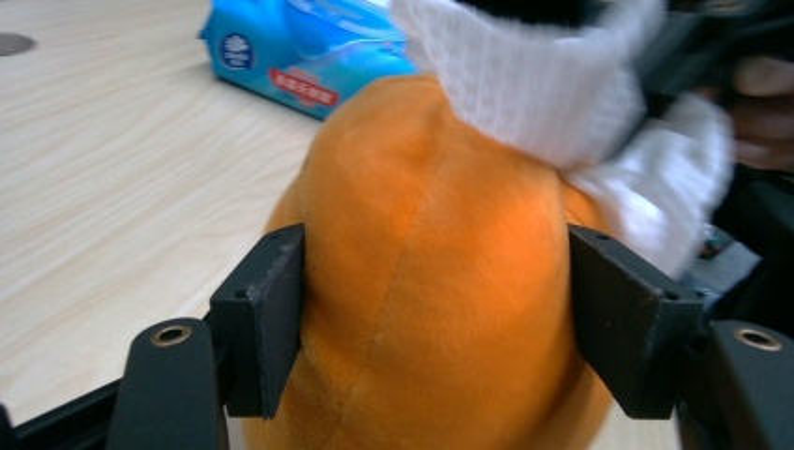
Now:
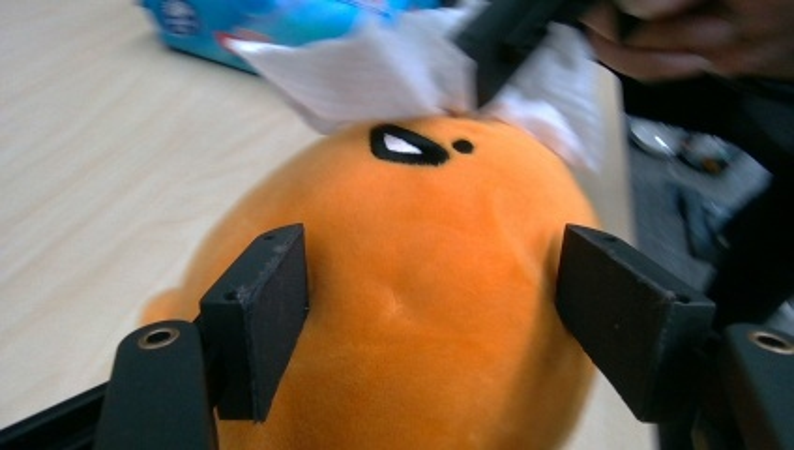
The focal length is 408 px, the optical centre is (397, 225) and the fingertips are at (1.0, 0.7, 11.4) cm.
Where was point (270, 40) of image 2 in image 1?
[321, 81]
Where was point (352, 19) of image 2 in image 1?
[401, 69]
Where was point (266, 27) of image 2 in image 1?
[318, 68]
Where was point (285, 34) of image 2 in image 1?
[335, 76]
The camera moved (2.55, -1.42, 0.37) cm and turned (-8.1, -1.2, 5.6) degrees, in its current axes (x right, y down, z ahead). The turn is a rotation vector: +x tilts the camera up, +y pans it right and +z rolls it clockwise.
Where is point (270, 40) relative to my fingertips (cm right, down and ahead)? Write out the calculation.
Match in image 1: (321, 81)
Lens distortion: small
Without the rotation = (321, 81) rotated by (8.1, 1.2, -5.6) degrees = (308, 22)
Shift in x = 308 - 270 = 38 px
Pixels from centre = 308 - 397 = -89 px
Depth = (focal length * move right - pixels from centre * move ahead) / shift = (408 * 2.55 - (-89) * 0.37) / 38 = (1040.4 - (-32.93)) / 38 = 1073.33 / 38 = 28.2 cm
Right of the camera = (x - centre x) * depth / focal length = (270 - 397) * 28.2 / 408 = -8.8 cm
Down from the camera = (y - centre y) * depth / focal length = (40 - 225) * 28.2 / 408 = -12.8 cm
Offset = (right, down, depth) - fingertips = (-8.8, -12.8, 28.2) - (1.0, 0.7, 11.4) = (-9.8, -13.5, 16.8) cm
Is that point where the fingertips would close? no
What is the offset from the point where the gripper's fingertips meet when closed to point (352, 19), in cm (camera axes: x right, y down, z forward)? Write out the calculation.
Match in image 1: (401, 69)
Lens distortion: small
Without the rotation = (401, 69) rotated by (8.1, 1.2, -5.6) degrees = (391, -1)
Shift in x = 391 - 352 = 39 px
Pixels from centre = 391 - 397 = -6 px
Depth = (focal length * move right - pixels from centre * move ahead) / shift = (408 * 2.55 - (-6) * 0.37) / 39 = (1040.4 - (-2.22)) / 39 = 1042.62 / 39 = 26.7 cm
Right of the camera = (x - centre x) * depth / focal length = (352 - 397) * 26.7 / 408 = -2.9 cm
Down from the camera = (y - centre y) * depth / focal length = (19 - 225) * 26.7 / 408 = -13.5 cm
Offset = (right, down, depth) - fingertips = (-2.9, -13.5, 26.7) - (1.0, 0.7, 11.4) = (-3.9, -14.2, 15.3) cm
Is that point where the fingertips would close? no
